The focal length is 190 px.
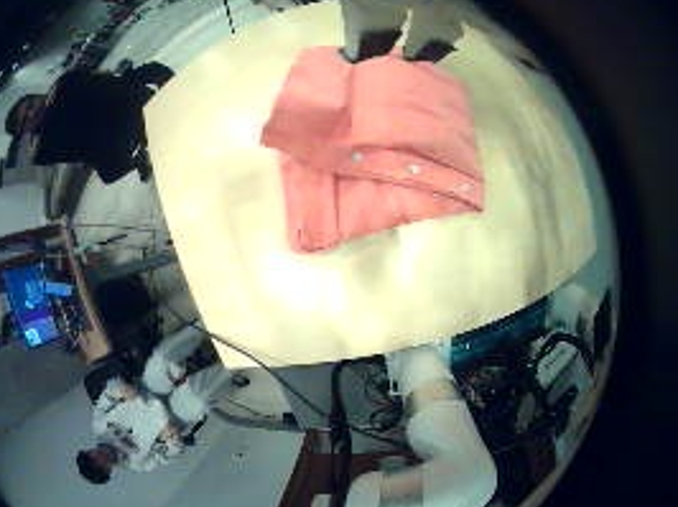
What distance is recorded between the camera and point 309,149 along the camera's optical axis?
0.706 feet

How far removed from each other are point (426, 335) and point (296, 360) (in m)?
0.246

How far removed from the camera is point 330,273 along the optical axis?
31.0cm

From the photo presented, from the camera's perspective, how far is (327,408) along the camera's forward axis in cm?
57.3

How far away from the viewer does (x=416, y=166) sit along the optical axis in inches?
9.62

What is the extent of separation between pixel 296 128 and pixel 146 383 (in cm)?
121.5

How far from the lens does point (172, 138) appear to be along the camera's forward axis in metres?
0.289

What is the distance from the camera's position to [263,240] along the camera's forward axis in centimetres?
30.8

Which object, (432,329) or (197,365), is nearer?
(432,329)

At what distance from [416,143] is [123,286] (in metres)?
2.097

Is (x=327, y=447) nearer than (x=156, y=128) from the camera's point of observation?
No

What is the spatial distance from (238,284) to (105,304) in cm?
164.5

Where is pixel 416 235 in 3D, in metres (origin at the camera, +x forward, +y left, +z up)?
(0.297, -0.119, 0.028)

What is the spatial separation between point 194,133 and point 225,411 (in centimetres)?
227.0

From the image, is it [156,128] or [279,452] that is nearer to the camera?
[156,128]

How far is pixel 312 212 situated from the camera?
249 millimetres

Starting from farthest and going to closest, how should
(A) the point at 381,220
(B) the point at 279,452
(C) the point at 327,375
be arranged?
(B) the point at 279,452 > (C) the point at 327,375 > (A) the point at 381,220

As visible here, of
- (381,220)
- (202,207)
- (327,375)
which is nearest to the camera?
(381,220)

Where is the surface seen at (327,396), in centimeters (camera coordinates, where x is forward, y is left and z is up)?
(57.1, 1.0, -50.2)

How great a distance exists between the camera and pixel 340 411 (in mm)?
259

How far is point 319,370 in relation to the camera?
0.560 m

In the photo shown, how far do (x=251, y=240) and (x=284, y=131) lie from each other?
0.635 ft

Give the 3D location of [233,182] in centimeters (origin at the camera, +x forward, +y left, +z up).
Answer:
(29.8, 17.8, 13.5)
